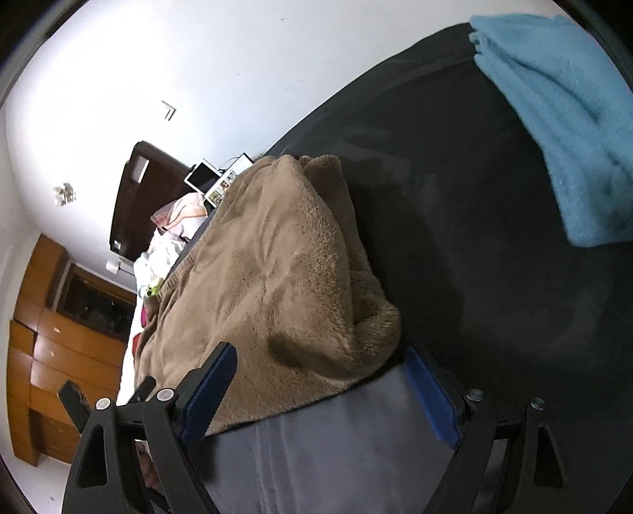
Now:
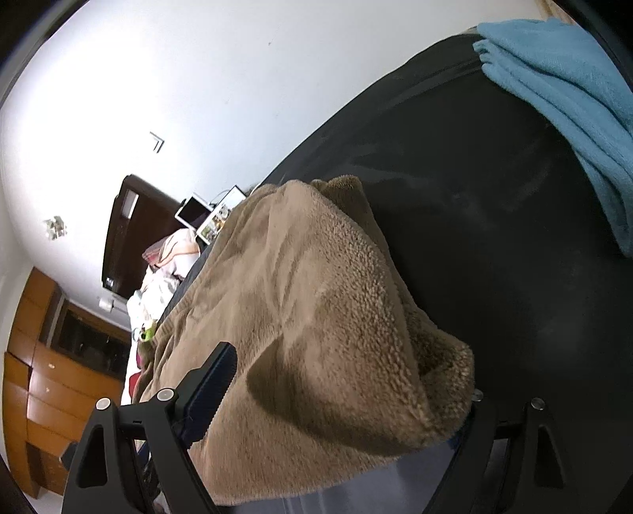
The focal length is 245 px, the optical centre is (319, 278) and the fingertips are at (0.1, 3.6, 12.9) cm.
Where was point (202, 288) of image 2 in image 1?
[205, 246]
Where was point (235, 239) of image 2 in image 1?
[236, 205]
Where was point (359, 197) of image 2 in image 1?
[335, 176]
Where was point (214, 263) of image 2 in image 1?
[216, 225]
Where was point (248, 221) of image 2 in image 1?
[247, 189]
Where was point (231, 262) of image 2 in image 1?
[230, 224]
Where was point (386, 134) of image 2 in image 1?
[376, 116]
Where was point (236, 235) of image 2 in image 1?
[236, 200]
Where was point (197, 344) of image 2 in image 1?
[197, 292]
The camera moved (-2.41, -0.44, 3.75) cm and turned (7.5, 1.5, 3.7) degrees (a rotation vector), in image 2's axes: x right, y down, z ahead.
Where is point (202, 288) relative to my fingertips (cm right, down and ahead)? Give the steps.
In image 1: (205, 246)
Lens distortion: small
Corrected for the turn = (205, 246) rotated by (-7.5, -1.5, -3.7) degrees = (197, 286)
Shift in x = 197 − 202 = -5 px, too small to triangulate
Estimated depth ≈ 28.7 cm
Right of the camera ≈ -15.0 cm
Down from the camera ≈ 1.2 cm
Offset = (right, down, depth) − fingertips = (-15.0, 1.2, 28.7) − (0.1, 3.6, 12.9) = (-15.1, -2.4, 15.8) cm
Is that point where the fingertips would close? no
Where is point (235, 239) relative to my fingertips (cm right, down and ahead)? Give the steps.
In image 1: (236, 205)
Lens distortion: small
Corrected for the turn = (236, 205) rotated by (-7.5, -1.5, -3.7) degrees = (228, 244)
Shift in x = 228 − 235 = -7 px, too small to triangulate
Estimated depth ≈ 26.8 cm
Right of the camera ≈ -9.7 cm
Down from the camera ≈ -4.5 cm
Offset = (right, down, depth) − fingertips = (-9.7, -4.5, 26.8) − (0.1, 3.6, 12.9) = (-9.8, -8.1, 13.9) cm
Is that point where the fingertips would close? no
